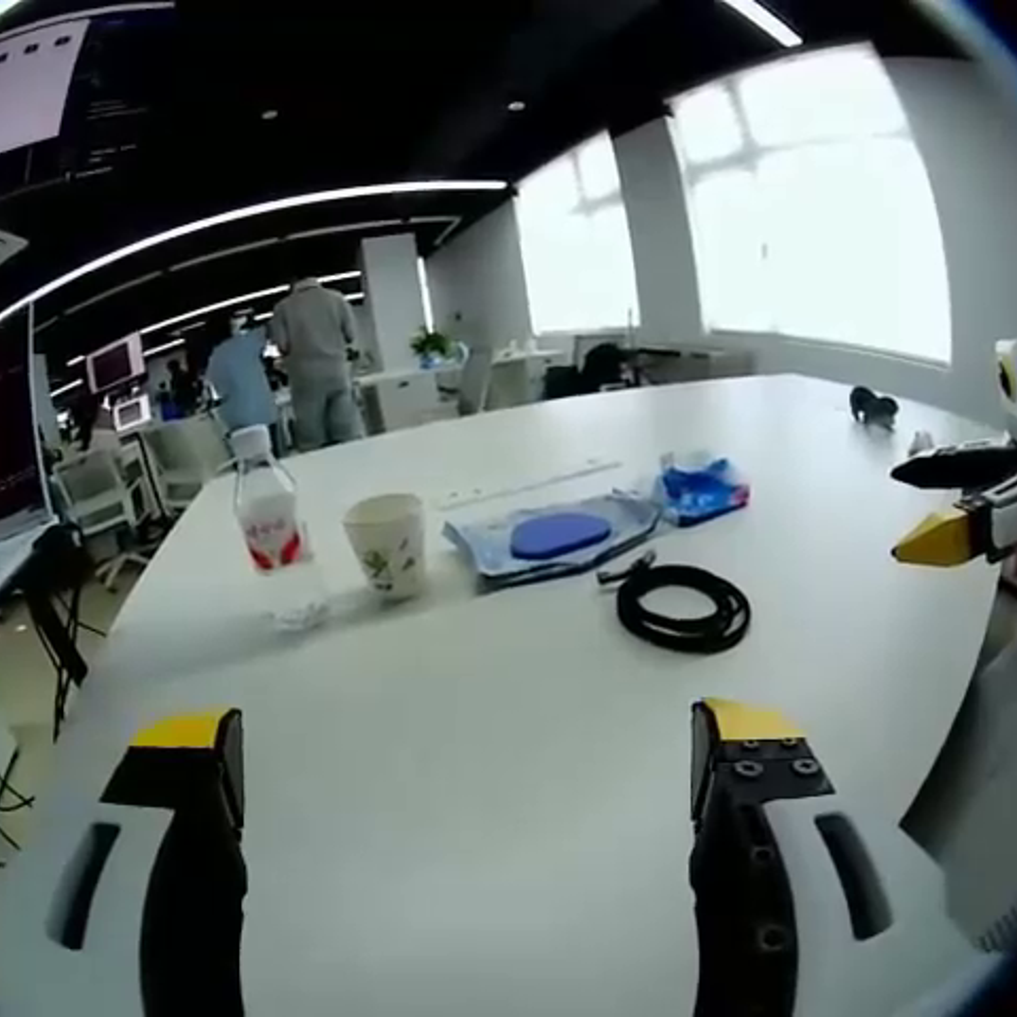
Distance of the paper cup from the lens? About 371 mm.
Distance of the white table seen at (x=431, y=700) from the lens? About 280 mm.
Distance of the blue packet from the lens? About 490 mm.
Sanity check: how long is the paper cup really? About 97 mm.
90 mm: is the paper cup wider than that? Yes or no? No.
